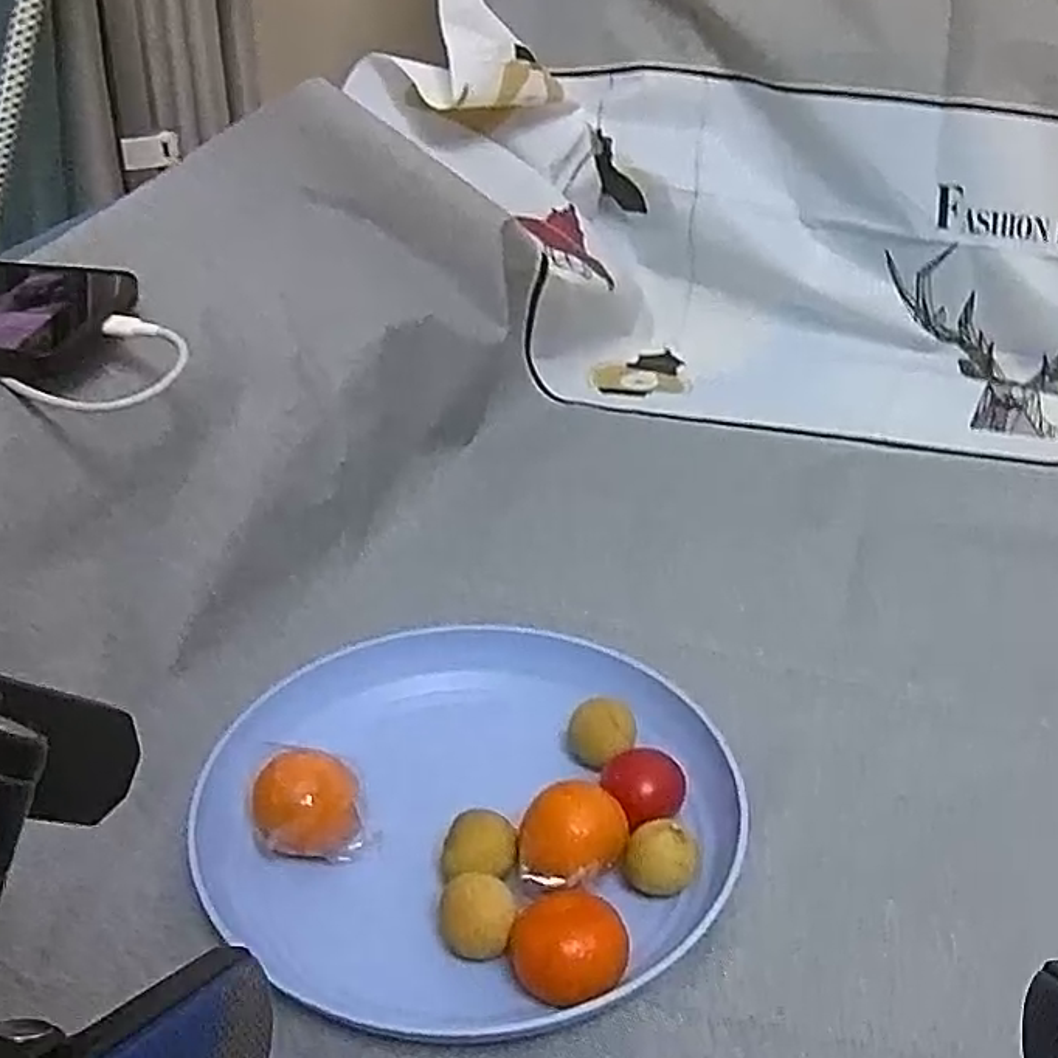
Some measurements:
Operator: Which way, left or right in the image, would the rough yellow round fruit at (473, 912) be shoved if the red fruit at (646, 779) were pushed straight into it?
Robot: left
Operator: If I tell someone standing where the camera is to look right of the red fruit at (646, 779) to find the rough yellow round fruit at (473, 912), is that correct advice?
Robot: no
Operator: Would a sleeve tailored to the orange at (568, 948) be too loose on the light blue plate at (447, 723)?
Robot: no
